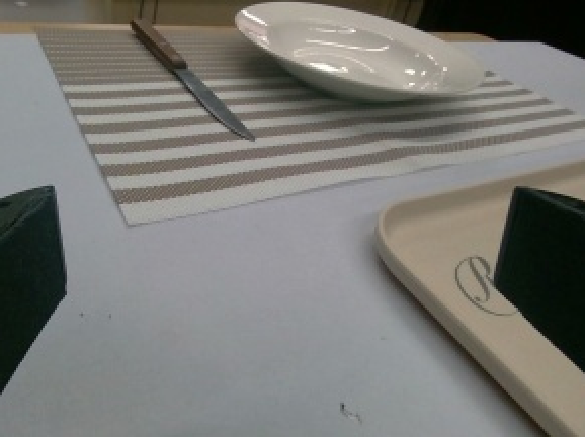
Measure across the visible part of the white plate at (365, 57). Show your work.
True size ~ 19.1 cm
Opposite edges: (239, 28), (477, 84)
Size in pixels = sqrt((477 - 239)**2 + (84 - 28)**2) = 244 px
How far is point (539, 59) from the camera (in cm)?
57.7
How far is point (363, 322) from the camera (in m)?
0.17
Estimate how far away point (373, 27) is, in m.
0.45
